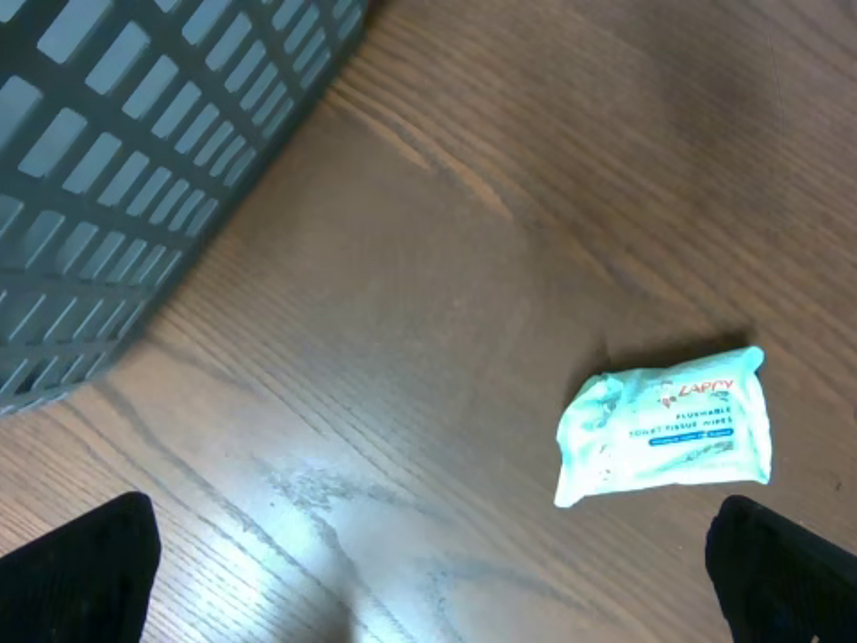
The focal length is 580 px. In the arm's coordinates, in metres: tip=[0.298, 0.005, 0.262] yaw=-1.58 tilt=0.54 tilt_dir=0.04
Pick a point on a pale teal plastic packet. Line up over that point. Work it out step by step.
Pale teal plastic packet: pixel (661, 425)
Going straight down, the gripper lands at: (438, 413)
Error right in the picture ≈ 0.130 m
Error up in the picture ≈ -0.004 m
Picture right, in the arm's axes = (cos(yaw), sin(yaw)) = (cos(-1.58), sin(-1.58)) = (-0.009, -1.000)
Picture up, in the arm's axes = (-sin(yaw), cos(yaw)) = (1.000, -0.009)
Move = error right · picture right + error up · picture up = 0.130 · (-0.009, -1.000) + (-0.004) · (1.000, -0.009) = (-0.005, -0.130) m
New position = tip + move = (0.298, 0.005) + (-0.005, -0.130) = (0.293, -0.125) m
Length of the move = √((-0.005)² + (-0.130)²) = 0.130 m
Lined up before the move (within 0.02 m)? 0.130 ≥ 0.02, so no
